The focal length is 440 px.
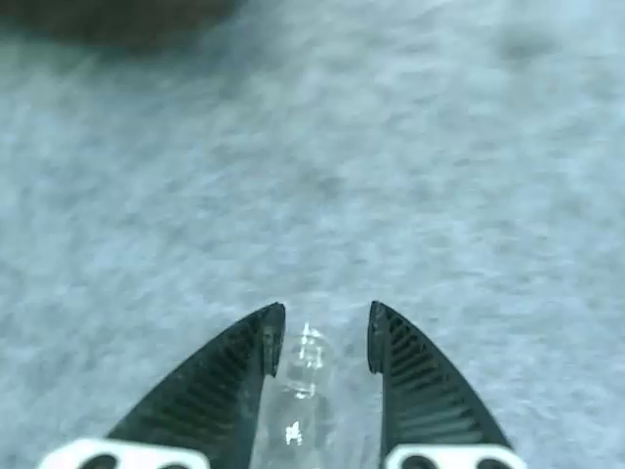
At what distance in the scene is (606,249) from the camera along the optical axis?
0.14 metres

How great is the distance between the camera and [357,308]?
0.471 feet

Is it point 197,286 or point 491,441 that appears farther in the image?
point 197,286

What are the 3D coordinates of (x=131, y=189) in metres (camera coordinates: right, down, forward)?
(-0.056, -0.014, 0.130)

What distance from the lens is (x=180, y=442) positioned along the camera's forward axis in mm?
76

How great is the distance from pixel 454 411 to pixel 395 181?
6.9 cm

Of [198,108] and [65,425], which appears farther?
[65,425]

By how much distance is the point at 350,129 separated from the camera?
129mm

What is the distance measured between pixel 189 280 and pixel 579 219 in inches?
4.91

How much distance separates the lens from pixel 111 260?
135 millimetres

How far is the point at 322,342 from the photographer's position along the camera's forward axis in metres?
0.15

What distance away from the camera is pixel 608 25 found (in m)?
0.12

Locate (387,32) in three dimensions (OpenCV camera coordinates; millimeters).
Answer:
(18, -56, 123)

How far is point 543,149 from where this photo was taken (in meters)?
0.13

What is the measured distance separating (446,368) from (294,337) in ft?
0.19

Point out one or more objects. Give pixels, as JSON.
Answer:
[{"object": "clear bottle", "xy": [302, 367]}]

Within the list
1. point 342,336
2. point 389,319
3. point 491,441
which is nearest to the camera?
point 491,441

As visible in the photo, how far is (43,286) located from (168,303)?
0.04 meters
